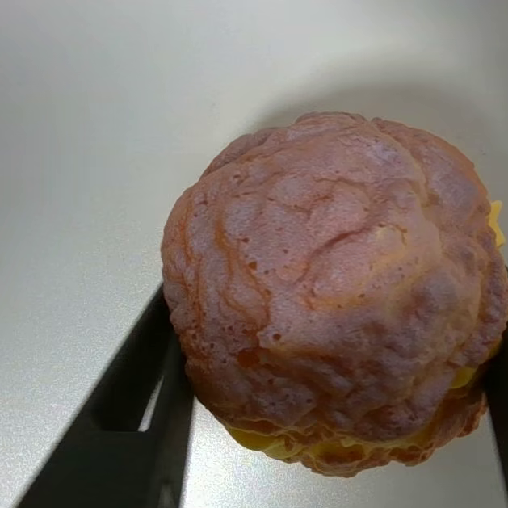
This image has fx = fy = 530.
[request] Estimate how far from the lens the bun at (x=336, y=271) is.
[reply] 8.1cm
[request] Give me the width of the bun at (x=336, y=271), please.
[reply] 6.1cm
